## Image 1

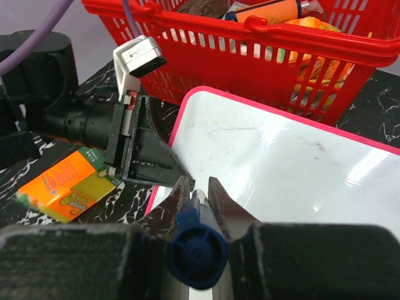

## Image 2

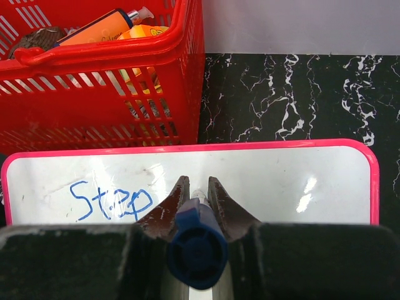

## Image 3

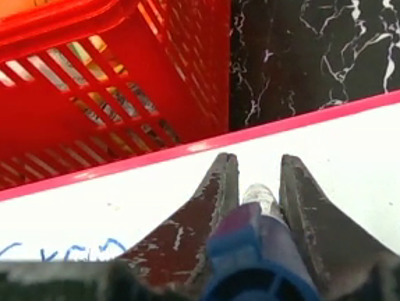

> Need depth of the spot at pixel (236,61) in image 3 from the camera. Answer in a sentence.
I'd estimate 581 mm.
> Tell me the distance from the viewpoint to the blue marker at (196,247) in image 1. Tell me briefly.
About 63 mm from the camera.
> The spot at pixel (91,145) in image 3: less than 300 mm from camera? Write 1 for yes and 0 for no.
0
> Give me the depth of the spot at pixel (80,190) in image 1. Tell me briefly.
399 mm from the camera.
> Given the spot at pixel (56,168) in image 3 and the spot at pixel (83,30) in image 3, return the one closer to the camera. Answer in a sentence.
That's the spot at pixel (83,30) in image 3.
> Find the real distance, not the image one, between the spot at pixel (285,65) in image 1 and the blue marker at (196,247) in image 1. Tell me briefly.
About 300 mm apart.
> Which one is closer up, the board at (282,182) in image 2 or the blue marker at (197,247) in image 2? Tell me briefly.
Looks like the blue marker.
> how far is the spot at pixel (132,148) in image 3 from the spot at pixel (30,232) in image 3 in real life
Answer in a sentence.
It comes to 149 mm.
